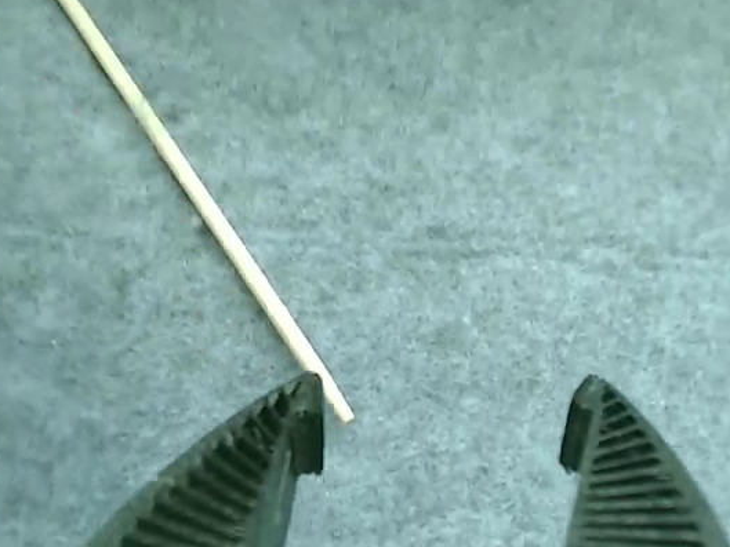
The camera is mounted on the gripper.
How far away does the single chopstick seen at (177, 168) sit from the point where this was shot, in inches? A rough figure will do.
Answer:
8
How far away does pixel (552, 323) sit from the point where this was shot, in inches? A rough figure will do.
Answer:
8
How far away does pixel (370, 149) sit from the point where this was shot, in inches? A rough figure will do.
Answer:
8
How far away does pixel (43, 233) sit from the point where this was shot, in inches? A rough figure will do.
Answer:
7
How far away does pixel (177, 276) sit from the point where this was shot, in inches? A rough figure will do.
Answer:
7
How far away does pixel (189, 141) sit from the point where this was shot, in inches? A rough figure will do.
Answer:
8
